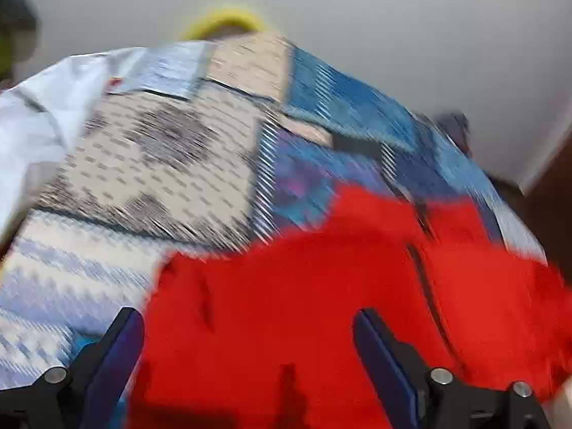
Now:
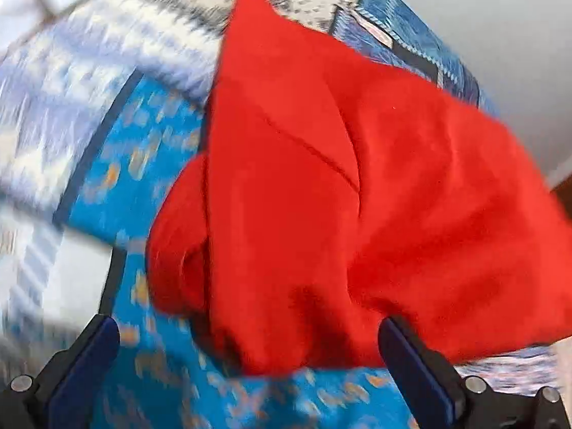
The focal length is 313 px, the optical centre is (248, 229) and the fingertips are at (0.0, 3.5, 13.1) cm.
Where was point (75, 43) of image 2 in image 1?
[19, 308]
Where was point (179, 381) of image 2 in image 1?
out of view
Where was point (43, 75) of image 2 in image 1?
[8, 352]
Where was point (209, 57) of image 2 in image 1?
[136, 274]
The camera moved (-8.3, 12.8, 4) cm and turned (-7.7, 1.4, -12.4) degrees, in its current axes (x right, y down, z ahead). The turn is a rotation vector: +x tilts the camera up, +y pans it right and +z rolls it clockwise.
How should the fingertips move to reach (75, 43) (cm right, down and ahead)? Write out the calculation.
Match in image 1: (19, 308)
Lens distortion: too large to triangulate
Depth by eye ≈ 16.8 cm
Right of the camera ≈ -12.3 cm
Down from the camera ≈ -13.2 cm
From the fingertips = (right, down, depth) - fingertips = (-12.3, -13.2, 16.8) - (0.0, 3.5, 13.1) = (-12.3, -16.7, 3.7) cm
Between the fingers? no
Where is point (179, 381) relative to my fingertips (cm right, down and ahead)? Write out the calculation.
Match in image 1: out of view, so can't triangulate
Depth by eye ≈ 13.6 cm
Right of the camera ≈ -3.3 cm
Down from the camera ≈ 7.4 cm
From the fingertips = (right, down, depth) - fingertips = (-3.3, 7.4, 13.6) - (0.0, 3.5, 13.1) = (-3.3, 3.9, 0.5) cm
Between the fingers? no
